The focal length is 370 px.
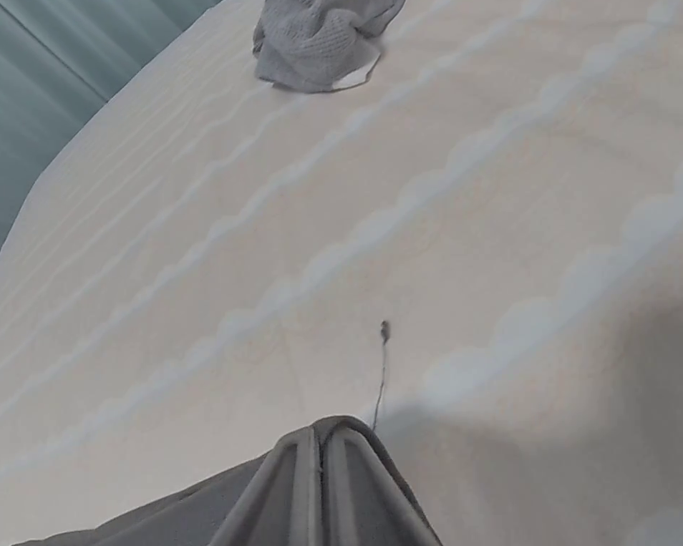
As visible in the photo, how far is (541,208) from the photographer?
0.13m

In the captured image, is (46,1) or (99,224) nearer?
(99,224)

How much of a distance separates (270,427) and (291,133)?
188 mm

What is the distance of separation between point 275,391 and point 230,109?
0.28 meters

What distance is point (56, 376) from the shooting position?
0.26 m

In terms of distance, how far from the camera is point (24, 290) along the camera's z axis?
17.27 inches

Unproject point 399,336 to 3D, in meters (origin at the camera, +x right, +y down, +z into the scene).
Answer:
(0.022, 0.024, 0.138)

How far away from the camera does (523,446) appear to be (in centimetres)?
10.1

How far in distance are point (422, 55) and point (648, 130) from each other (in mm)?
147

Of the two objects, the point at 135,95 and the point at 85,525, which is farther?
the point at 135,95

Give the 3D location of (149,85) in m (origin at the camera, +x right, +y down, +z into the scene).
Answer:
(-0.417, -0.406, 0.685)

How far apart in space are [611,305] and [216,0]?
149.3 centimetres

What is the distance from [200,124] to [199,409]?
297 mm

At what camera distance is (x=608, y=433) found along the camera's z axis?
0.09 metres

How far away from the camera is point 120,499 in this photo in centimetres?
16.3

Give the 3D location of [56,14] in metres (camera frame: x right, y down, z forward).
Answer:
(-1.023, -0.924, 0.922)

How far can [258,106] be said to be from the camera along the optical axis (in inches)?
11.66

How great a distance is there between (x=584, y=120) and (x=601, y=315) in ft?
0.28

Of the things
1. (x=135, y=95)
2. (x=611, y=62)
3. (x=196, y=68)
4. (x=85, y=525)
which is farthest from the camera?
(x=135, y=95)

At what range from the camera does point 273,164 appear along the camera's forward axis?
236 mm

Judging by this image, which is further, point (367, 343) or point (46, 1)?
point (46, 1)

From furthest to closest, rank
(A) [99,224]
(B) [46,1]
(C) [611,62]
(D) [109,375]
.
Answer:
(B) [46,1]
(A) [99,224]
(D) [109,375]
(C) [611,62]

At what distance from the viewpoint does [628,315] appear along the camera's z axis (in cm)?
10.0
